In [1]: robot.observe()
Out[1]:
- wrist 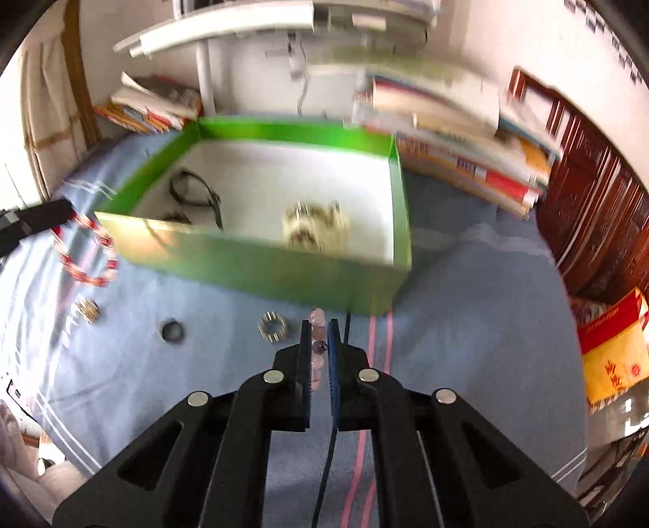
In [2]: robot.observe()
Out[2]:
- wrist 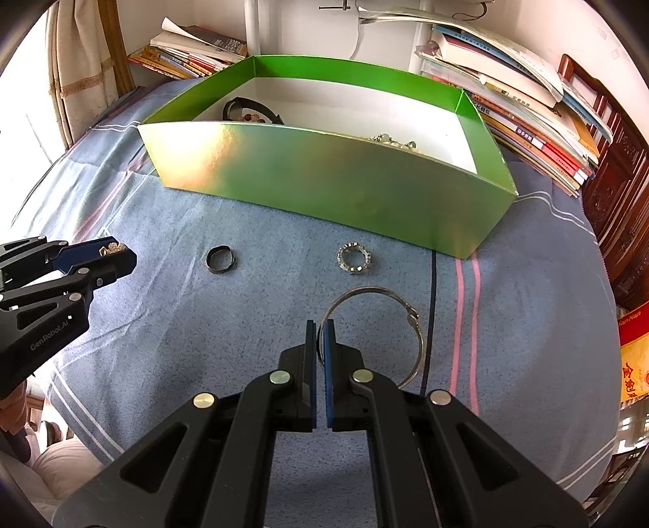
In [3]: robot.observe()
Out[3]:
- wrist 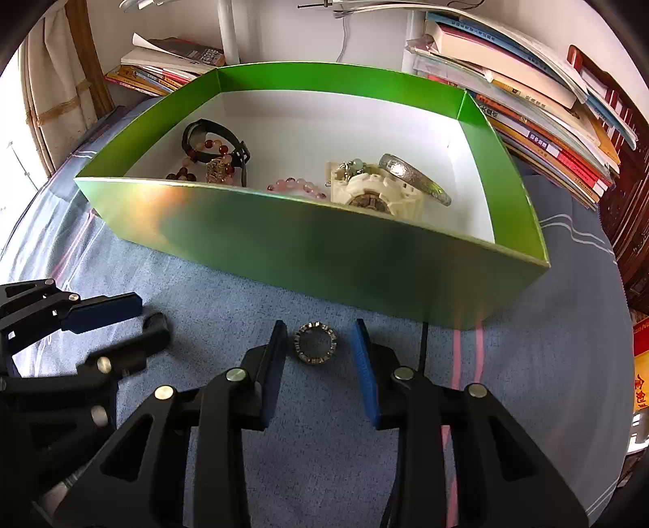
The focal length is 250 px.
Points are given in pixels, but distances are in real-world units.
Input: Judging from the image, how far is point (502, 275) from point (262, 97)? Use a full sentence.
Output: The real-world distance between point (502, 275) and point (262, 97) is approximately 28.2 centimeters.
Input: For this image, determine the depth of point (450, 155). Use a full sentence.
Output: From where the picture was taken, point (450, 155) is about 21.7 centimeters away.
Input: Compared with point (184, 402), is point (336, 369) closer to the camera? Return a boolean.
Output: false
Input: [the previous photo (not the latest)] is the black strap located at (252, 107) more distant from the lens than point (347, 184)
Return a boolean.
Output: true
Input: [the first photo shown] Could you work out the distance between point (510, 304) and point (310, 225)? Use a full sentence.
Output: The vector from point (510, 304) to point (310, 225) has a length of 23.3 centimeters.
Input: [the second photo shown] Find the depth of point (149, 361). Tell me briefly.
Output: Point (149, 361) appears at a camera distance of 12.4 centimeters.
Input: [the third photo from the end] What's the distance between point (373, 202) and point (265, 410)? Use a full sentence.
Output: In the real scene, point (373, 202) and point (265, 410) are separated by 27.4 centimeters, point to point.
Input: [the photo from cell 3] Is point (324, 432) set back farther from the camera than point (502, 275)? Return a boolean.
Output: true
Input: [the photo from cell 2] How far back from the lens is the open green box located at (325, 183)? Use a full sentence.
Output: From the look of it, the open green box located at (325, 183) is 15.1 centimeters from the camera.
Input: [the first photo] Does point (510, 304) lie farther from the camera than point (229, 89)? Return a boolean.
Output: false
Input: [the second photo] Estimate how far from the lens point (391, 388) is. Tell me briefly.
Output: The range from the camera to point (391, 388) is 6.9 centimeters.
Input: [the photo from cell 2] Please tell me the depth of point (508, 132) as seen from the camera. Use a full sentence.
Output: From the look of it, point (508, 132) is 25.1 centimeters from the camera.
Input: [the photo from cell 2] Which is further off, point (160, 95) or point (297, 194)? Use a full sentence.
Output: Seen from the camera, of point (160, 95) and point (297, 194) the further one is point (160, 95).
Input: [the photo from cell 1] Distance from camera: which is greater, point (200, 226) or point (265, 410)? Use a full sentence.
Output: Of point (200, 226) and point (265, 410), the more distant from the viewpoint is point (200, 226).
